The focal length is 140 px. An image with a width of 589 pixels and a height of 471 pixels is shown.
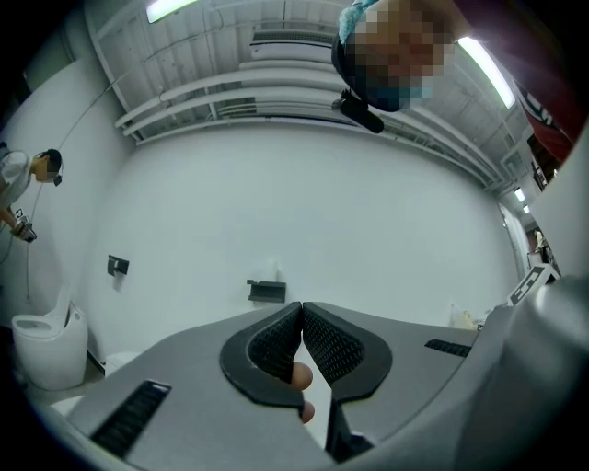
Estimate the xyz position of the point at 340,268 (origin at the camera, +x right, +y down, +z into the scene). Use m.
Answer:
(0.210, 0.176, 0.690)

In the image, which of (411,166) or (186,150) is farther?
(411,166)

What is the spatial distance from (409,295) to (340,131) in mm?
1552

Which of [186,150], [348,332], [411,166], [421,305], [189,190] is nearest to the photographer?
[348,332]

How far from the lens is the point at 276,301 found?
547 millimetres

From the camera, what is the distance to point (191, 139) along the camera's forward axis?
1.053 m

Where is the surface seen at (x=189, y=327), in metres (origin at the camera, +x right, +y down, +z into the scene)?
(-0.545, 0.461, 0.503)

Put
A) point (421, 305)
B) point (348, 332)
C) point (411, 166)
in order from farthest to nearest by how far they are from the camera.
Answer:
point (411, 166) → point (421, 305) → point (348, 332)

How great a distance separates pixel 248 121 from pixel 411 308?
193.0 centimetres

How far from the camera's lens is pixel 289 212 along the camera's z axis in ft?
2.601

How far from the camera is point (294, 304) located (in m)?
0.101

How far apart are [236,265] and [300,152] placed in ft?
3.107

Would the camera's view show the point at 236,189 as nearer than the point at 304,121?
Yes

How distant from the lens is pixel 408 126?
1.012 meters

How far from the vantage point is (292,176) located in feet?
2.976

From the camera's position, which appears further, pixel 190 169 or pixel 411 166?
pixel 411 166

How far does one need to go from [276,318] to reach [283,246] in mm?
638

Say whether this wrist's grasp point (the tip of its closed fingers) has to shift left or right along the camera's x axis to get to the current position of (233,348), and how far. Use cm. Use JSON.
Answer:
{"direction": "left", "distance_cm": 3.8}

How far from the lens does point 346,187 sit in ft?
2.977

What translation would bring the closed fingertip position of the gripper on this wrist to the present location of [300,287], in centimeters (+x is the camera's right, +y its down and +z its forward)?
(-0.3, 20.3, 53.0)

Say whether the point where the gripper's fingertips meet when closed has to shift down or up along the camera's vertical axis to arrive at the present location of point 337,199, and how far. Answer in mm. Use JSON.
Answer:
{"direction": "up", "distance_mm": 279}

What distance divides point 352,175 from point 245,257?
92.0cm

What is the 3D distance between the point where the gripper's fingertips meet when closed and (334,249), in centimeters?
64.3

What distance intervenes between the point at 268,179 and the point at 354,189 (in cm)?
59.7

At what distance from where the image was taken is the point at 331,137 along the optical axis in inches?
45.01

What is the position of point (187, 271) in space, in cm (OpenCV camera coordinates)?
(-59.8, 20.2, 61.0)

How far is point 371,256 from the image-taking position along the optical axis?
72.6 centimetres
